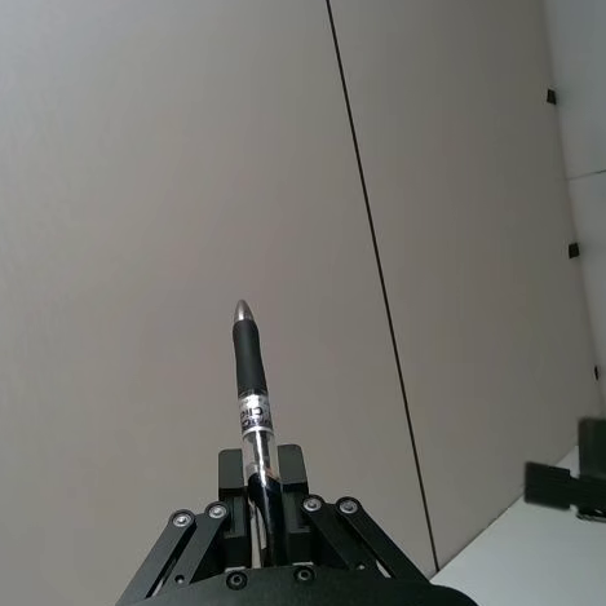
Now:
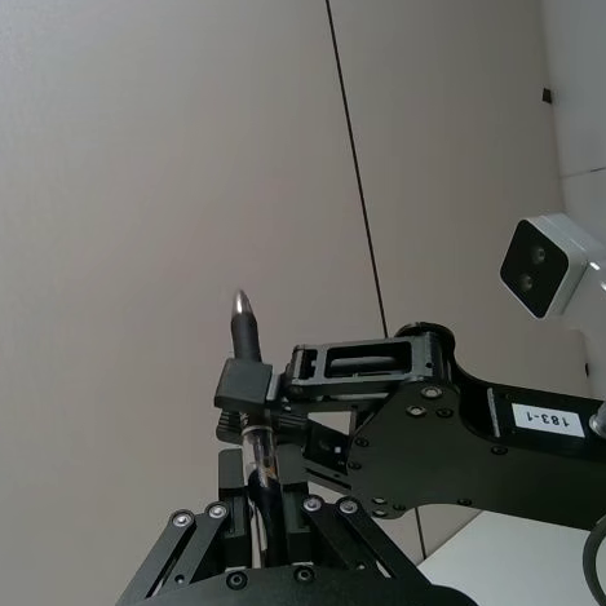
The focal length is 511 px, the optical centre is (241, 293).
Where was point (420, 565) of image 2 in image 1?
[434, 578]
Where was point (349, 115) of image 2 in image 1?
[354, 123]
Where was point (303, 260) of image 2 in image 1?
[310, 272]
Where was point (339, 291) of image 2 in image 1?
[347, 303]
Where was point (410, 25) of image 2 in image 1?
[413, 29]
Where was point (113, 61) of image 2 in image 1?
[113, 76]
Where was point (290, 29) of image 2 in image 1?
[292, 37]
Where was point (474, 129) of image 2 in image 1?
[480, 133]
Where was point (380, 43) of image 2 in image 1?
[383, 49]
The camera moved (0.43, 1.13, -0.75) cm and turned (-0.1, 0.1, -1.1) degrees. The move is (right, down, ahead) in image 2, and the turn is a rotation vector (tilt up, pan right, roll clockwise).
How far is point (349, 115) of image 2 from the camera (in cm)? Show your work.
Same point in image 1: (354, 123)
Lens distortion: small
Without the rotation = (354, 123) rotated by (0.1, -0.1, 1.1) degrees = (356, 124)
Shift in y = 124 − 115 = 9 px, too small to triangulate
Depth ≈ 46.7 cm
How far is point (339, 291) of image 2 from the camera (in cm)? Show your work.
Same point in image 1: (347, 303)
Lens distortion: small
Without the rotation = (347, 303) rotated by (0.1, -0.1, 1.1) degrees = (346, 304)
Shift in y = 304 − 291 = 13 px
Pixels from centre = 304 − 293 = 11 px
Depth = (focal length × move down − pixels from centre × move ahead) / shift = (511 × 1.13 − 11 × (-0.75)) / 13 = (577.43 − (-8.25)) / 13 = 585.68 / 13 = 45.1 cm
